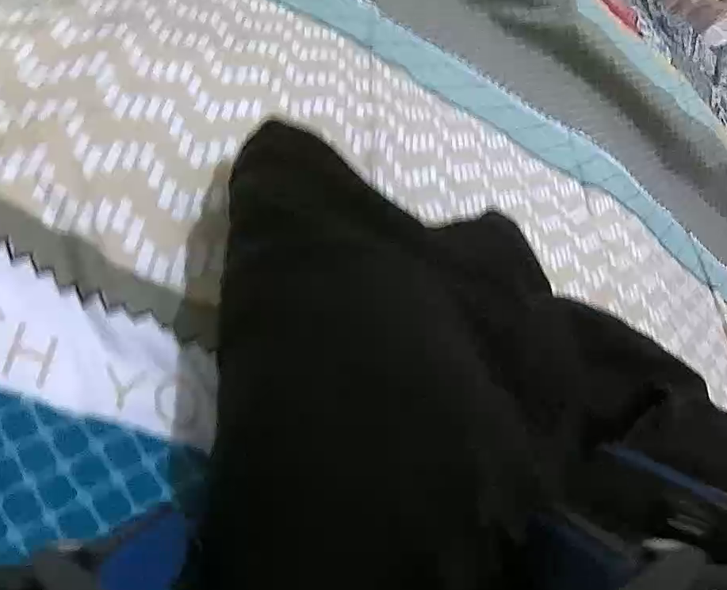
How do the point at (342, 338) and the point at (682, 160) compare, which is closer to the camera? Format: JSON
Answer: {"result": "point at (342, 338)"}
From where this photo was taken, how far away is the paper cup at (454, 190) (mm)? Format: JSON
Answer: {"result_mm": null}
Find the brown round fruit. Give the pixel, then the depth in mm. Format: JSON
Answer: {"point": null, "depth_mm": null}
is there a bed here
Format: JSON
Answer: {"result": true}
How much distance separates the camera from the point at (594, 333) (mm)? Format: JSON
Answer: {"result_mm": 298}
